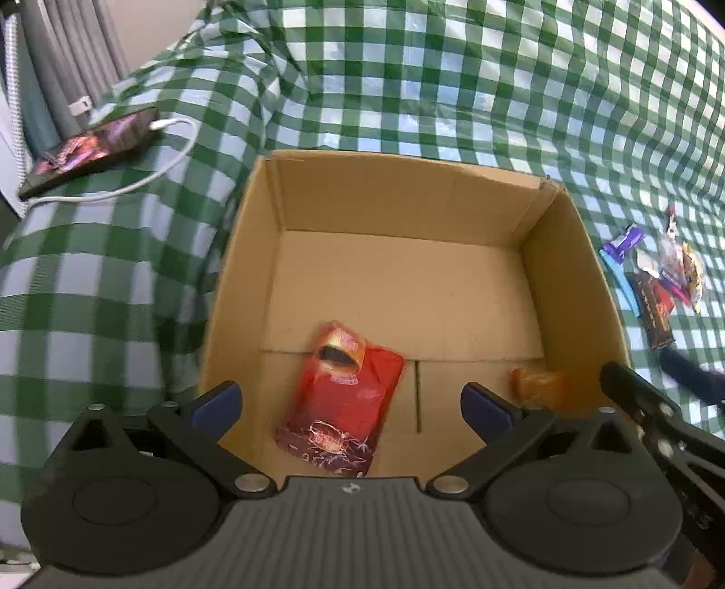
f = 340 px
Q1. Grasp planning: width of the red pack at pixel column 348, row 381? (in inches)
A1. 2.9

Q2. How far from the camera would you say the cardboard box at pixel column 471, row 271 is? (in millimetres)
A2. 333

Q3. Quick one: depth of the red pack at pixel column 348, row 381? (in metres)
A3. 0.266

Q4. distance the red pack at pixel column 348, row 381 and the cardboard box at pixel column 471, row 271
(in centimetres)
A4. 17.2

